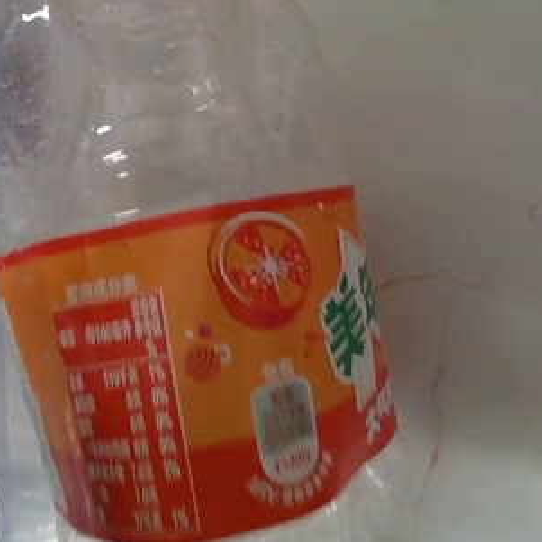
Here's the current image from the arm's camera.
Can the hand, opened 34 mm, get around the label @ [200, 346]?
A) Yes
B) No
B
